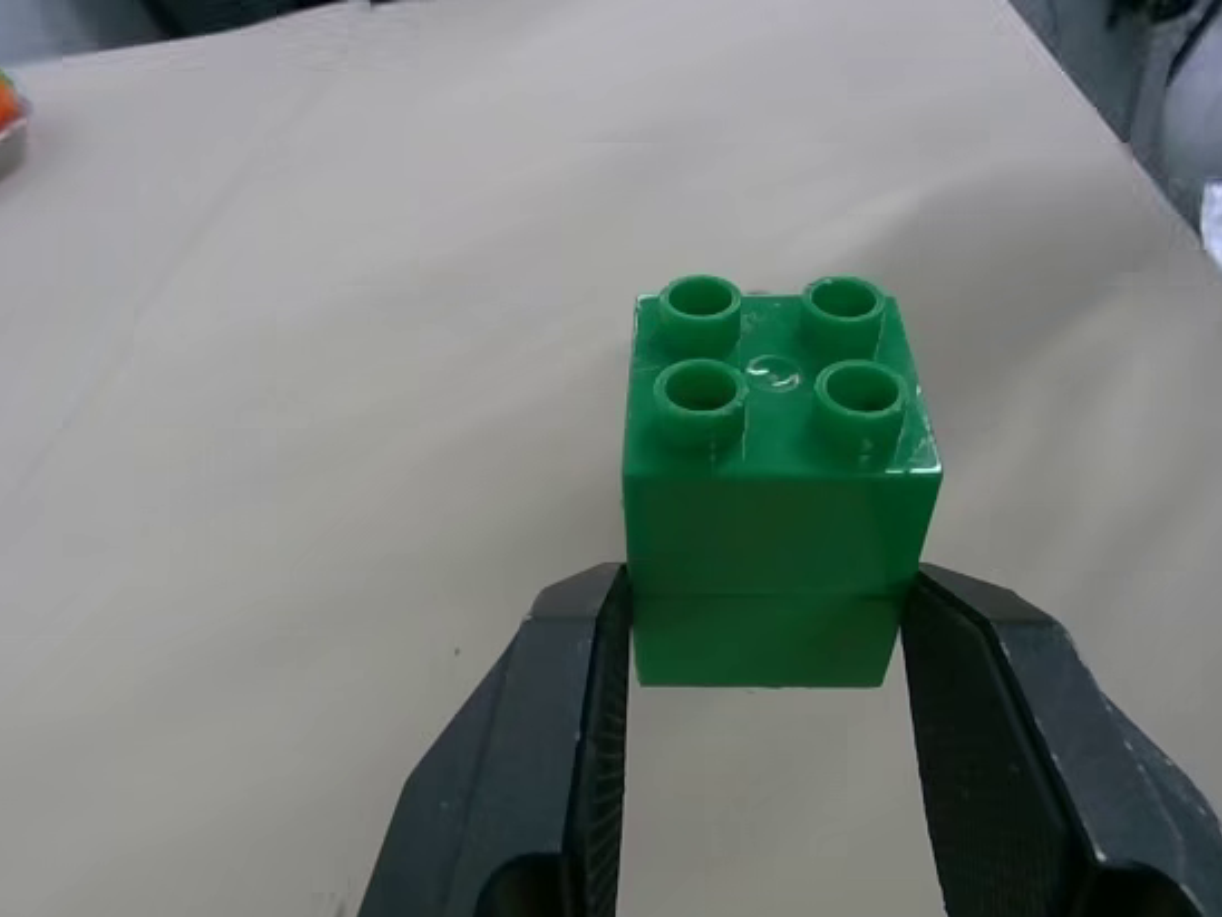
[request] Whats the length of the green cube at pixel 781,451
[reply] about 48 mm
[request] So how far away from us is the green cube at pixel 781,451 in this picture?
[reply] about 92 mm
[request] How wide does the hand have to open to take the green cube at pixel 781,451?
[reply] about 32 mm
